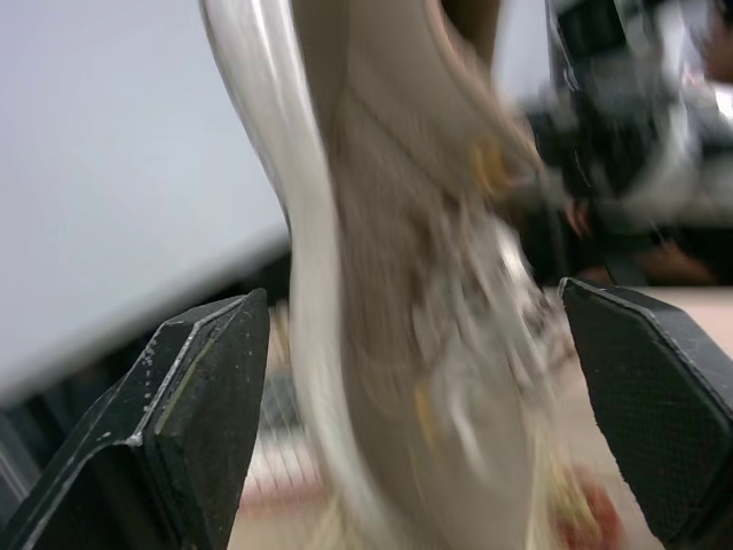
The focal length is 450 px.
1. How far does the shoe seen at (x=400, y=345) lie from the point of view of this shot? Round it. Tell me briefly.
From where the picture was taken, the shoe seen at (x=400, y=345) is about 14 cm away.
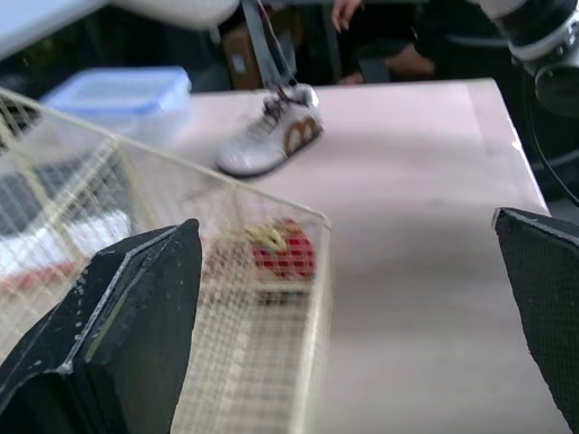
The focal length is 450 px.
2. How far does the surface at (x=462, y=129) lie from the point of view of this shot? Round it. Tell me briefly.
From where the picture was taken, the surface at (x=462, y=129) is about 57 cm away.
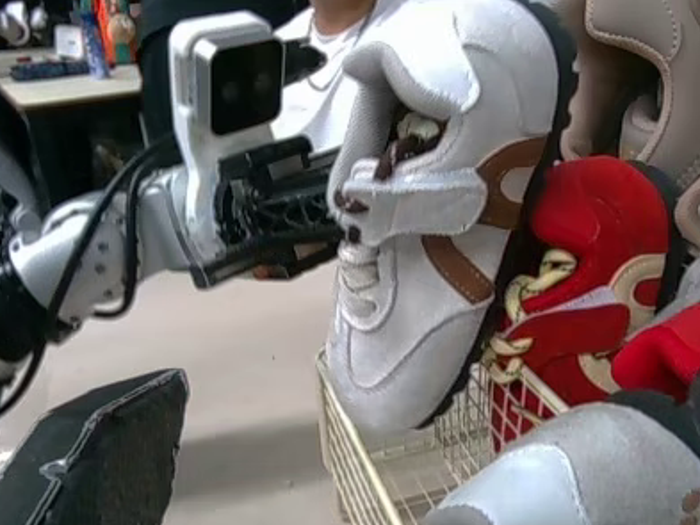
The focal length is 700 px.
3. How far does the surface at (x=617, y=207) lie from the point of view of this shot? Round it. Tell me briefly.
From where the picture was taken, the surface at (x=617, y=207) is about 24 cm away.
